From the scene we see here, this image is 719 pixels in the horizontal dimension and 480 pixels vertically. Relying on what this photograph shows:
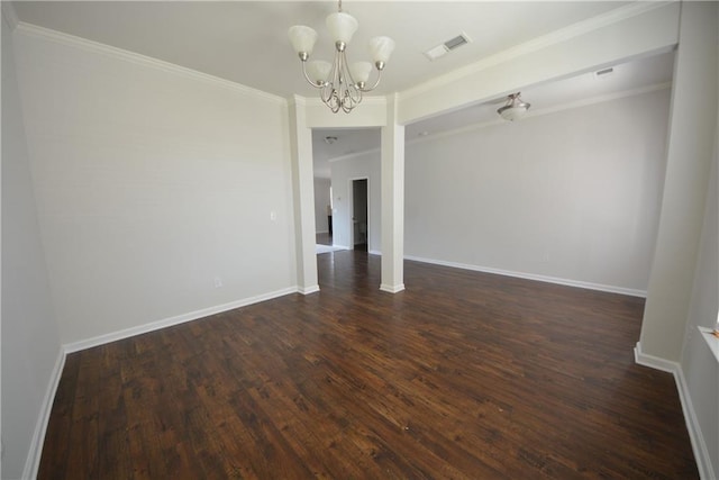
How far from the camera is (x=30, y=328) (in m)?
1.66

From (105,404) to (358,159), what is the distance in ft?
21.7

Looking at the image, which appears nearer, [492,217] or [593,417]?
[593,417]

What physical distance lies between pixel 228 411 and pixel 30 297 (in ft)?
5.00

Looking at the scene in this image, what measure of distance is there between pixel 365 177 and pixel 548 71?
5000 millimetres

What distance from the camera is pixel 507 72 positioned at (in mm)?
2562

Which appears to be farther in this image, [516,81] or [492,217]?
[492,217]

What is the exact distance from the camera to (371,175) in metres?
6.93

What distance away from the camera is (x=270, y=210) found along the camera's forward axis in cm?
368

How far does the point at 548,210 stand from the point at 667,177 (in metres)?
2.53

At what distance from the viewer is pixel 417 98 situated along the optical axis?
132 inches

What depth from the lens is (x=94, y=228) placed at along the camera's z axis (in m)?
2.43

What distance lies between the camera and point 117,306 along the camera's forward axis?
258 centimetres

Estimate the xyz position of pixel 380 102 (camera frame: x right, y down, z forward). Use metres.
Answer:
(0.29, -1.94, 3.67)

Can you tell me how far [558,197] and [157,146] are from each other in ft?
18.1

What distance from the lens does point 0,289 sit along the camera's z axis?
4.15 feet

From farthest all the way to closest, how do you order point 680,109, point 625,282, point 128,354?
1. point 625,282
2. point 128,354
3. point 680,109

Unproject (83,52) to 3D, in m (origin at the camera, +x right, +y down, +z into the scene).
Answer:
(-2.45, -1.67, 2.31)

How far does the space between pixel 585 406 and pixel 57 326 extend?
4.18 meters

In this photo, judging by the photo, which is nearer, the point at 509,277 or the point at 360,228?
the point at 509,277

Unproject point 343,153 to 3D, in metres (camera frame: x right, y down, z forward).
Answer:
(-0.45, -2.39, 7.17)

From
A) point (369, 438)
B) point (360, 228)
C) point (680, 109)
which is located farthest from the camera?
point (360, 228)

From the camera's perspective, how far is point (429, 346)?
2.42 metres
